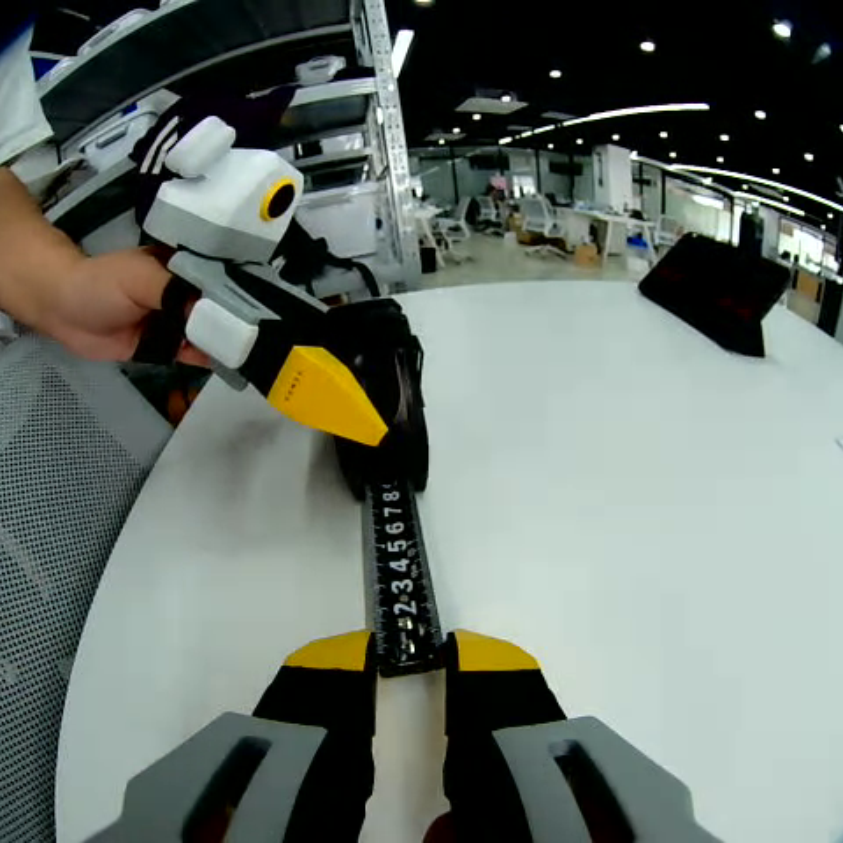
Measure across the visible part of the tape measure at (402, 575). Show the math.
Actual span ≈ 2.3 cm
Endpoints: (368, 581), (429, 572)
Apparent span = √((429 - 368)² + (581 - 572)²) = 62 px
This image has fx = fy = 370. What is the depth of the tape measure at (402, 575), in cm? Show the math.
Depth = focal length · actual span / apparent span = 370 · 2.3 / 62 = 13.7 cm
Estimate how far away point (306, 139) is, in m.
0.931
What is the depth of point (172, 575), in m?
0.159
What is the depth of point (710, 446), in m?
0.188
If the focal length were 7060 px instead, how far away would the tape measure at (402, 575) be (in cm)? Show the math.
Depth = focal length · actual span / apparent span = 7060 · 2.3 / 62 = 261.9 cm
